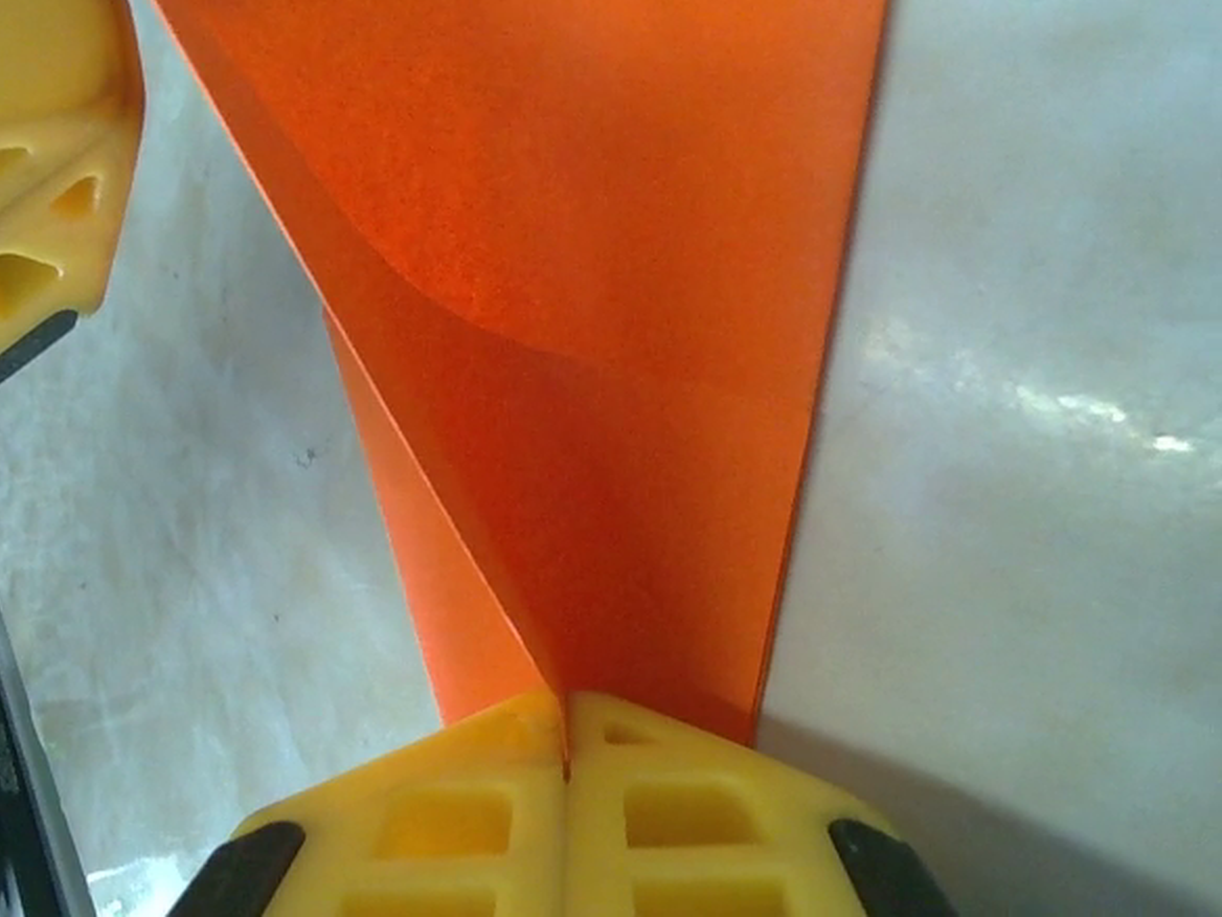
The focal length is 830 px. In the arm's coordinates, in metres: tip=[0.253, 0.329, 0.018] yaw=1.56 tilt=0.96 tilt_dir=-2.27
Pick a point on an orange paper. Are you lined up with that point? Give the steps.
Orange paper: pixel (549, 143)
Going straight down, the gripper lands at: (616, 720)
Error right in the image ≈ -0.005 m
Error up in the image ≈ 0.072 m
Image right, in the arm's axes = (cos(yaw), sin(yaw)) = (cos(1.56), sin(1.56)) = (0.011, 1.000)
Image up, in the arm's axes = (-sin(yaw), cos(yaw)) = (-1.000, 0.011)
Move = error right · image right + error up · image up = -0.005 · (0.011, 1.000) + 0.072 · (-1.000, 0.011) = (-0.072, -0.004) m
Goal = tip + move = (0.253, 0.329) + (-0.072, -0.004) = (0.181, 0.325) m
Length of the move = √((-0.072)² + (-0.004)²) = 0.072 m
Lined up (within 0.02 m)? 0.072 ≥ 0.02, so no
